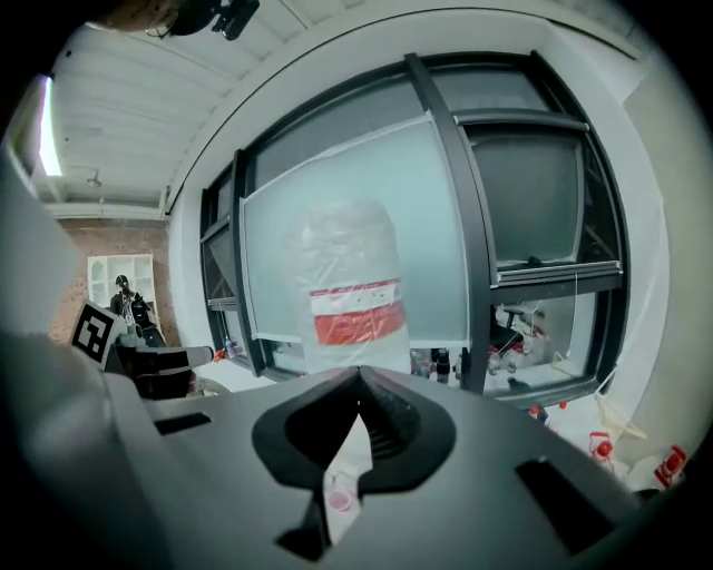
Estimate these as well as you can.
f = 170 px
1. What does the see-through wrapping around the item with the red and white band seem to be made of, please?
Clear plastic
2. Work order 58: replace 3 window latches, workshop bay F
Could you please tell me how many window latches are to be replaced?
3 window latches
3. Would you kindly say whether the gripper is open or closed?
Closed, or nearly so
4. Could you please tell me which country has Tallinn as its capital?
Tallinn is the capital of Estonia.
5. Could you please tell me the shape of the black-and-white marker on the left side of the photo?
The marker is square.
6. How far is the point at (215, 342) from me, looking through this camera? Measure in mm.
1670 millimetres.
